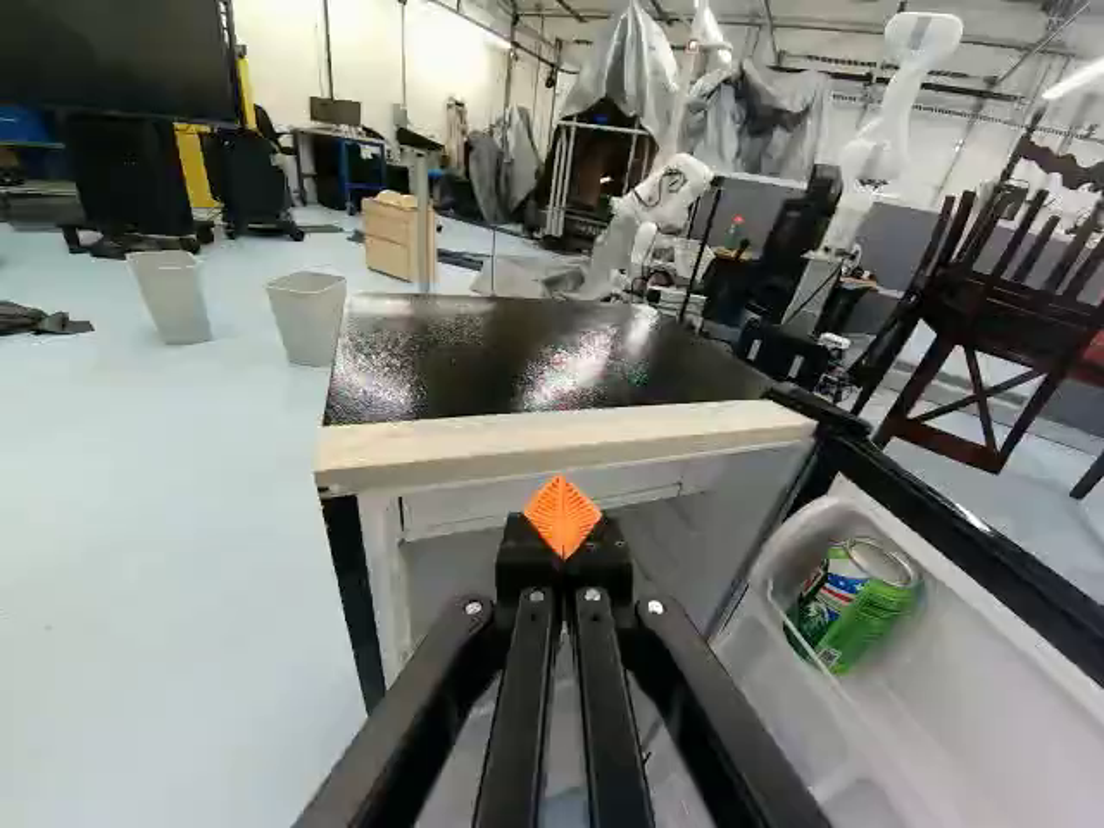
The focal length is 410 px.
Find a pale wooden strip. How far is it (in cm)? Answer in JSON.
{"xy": [407, 456], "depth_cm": 27.7}
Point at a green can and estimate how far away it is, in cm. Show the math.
Location: (865, 585)
Endpoints: (806, 641), (898, 552)
Size in pixels = sqrt((898 - 806)^2 + (641 - 552)^2) = 128 px
True size ≈ 10.8 cm
Distance from the camera = focal length * true size / size in pixels = 410 * 10.8 / 128 = 34.6 cm
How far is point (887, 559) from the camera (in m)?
0.337
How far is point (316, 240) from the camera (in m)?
3.996
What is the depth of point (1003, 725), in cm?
29.7
